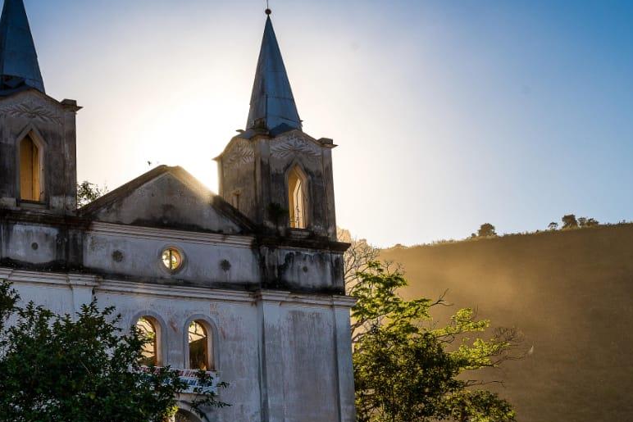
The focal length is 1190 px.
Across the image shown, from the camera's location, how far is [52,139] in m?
31.8

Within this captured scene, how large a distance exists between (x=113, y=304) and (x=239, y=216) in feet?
16.1

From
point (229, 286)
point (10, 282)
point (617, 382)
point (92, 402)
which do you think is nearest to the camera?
point (92, 402)

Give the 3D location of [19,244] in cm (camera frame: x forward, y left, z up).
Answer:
(3029, 764, -86)

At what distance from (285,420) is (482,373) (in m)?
47.1

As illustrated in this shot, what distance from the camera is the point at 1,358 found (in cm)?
2561

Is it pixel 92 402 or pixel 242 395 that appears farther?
pixel 242 395

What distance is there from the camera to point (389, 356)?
39.0m

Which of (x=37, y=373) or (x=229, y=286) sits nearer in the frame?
(x=37, y=373)

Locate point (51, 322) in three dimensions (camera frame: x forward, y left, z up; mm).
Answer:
(29338, 6608, -2774)

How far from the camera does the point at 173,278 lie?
32.4m

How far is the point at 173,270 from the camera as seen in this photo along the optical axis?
32510mm

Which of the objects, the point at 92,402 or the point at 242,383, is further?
the point at 242,383

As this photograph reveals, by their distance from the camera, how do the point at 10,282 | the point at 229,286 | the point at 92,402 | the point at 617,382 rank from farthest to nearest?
the point at 617,382 > the point at 229,286 > the point at 10,282 > the point at 92,402

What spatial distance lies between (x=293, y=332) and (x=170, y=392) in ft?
37.3

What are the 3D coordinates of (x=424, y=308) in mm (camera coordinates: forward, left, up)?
(41801, -3758, -3410)

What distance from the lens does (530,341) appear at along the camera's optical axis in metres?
78.8

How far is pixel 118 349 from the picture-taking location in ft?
75.1

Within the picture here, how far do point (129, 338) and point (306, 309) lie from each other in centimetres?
1121

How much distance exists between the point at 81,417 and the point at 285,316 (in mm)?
13126

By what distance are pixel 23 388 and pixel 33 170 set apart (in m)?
11.3

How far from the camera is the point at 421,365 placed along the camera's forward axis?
127 feet

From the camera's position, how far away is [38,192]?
1249 inches
